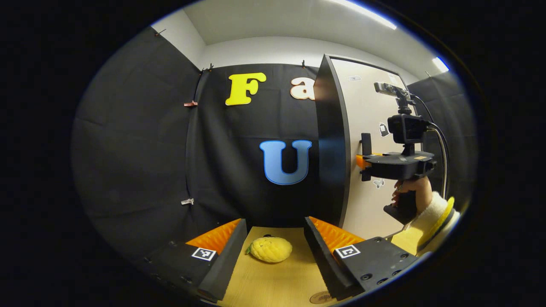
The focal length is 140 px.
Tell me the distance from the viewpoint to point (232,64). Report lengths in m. 0.885 metres.
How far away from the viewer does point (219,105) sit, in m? 0.850 metres.
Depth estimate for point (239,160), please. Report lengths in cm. 83.5 centimetres.
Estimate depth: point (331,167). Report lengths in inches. 19.1 inches.
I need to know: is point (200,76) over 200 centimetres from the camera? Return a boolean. False
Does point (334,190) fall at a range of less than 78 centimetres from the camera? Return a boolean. True
